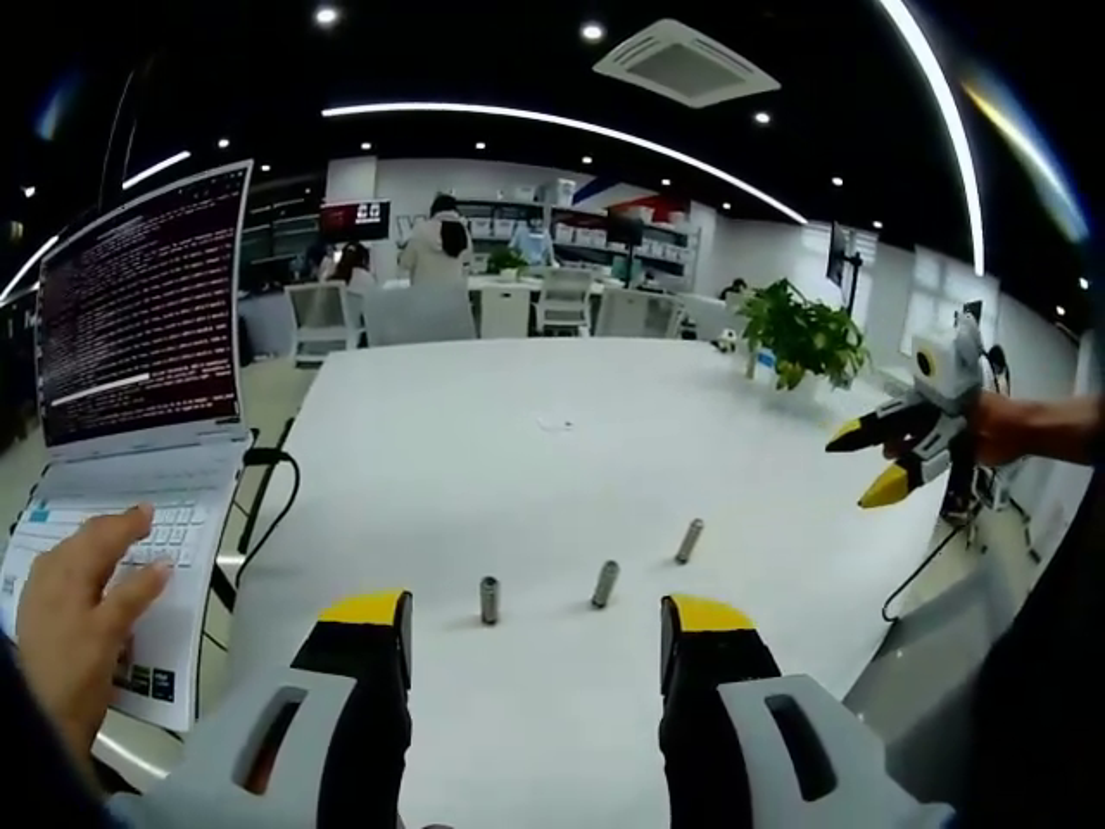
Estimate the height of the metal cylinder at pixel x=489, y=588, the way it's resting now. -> It stands 5.4 centimetres high.
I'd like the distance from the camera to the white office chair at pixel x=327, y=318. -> The camera is 199.6 centimetres from the white office chair at pixel x=327, y=318.
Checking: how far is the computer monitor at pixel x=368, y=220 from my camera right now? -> Somewhere near 257.5 centimetres.
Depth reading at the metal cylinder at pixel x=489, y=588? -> I'd estimate 26.2 centimetres.
